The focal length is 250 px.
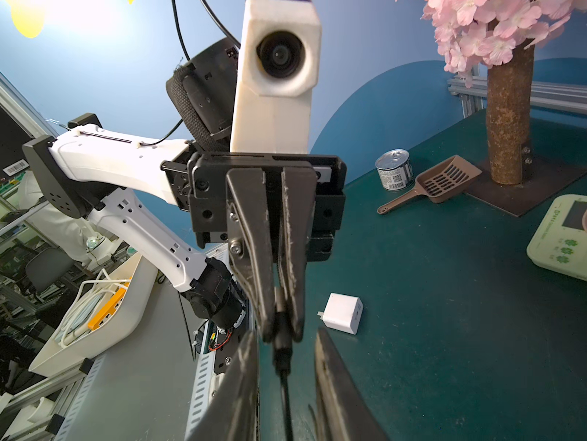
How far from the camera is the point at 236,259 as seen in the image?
13.5 centimetres

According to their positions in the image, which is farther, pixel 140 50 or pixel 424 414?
pixel 140 50

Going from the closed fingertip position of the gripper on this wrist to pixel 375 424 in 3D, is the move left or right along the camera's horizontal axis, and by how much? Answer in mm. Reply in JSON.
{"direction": "right", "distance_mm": 22}

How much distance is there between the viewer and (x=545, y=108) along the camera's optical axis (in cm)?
54.0

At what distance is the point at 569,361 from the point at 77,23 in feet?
3.153

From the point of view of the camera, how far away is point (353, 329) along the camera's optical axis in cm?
40.6

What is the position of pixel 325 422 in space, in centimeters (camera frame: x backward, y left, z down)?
(-6.8, -0.8, 4.9)

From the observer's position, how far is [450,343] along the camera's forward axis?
0.348 meters

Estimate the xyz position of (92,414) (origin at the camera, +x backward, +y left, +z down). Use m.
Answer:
(-0.541, 0.442, 0.395)

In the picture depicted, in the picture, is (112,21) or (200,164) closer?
(200,164)

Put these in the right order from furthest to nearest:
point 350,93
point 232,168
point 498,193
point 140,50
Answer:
point 350,93 > point 140,50 > point 498,193 > point 232,168

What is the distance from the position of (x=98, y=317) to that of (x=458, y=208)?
36.12 inches

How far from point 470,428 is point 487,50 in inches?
17.03

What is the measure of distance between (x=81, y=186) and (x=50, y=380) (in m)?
0.661

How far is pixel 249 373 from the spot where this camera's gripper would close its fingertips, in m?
0.024

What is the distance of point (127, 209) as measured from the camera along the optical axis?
37.5cm

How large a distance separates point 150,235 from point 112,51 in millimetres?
445

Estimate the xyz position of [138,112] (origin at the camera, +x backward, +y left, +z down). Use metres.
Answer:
(-0.593, 0.394, -0.256)

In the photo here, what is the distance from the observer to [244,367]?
76 millimetres

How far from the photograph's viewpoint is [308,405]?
37.2 centimetres

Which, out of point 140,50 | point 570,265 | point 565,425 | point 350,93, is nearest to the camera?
point 565,425

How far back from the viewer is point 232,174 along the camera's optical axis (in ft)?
0.446

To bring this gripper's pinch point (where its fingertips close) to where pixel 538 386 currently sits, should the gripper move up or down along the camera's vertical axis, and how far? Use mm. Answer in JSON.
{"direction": "down", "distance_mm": 119}

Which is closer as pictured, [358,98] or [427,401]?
[427,401]

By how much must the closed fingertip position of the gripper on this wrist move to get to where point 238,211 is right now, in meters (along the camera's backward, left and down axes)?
(-0.028, 0.024, -0.050)

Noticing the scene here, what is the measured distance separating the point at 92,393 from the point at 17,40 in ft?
2.526

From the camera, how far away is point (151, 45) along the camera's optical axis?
1.742 ft
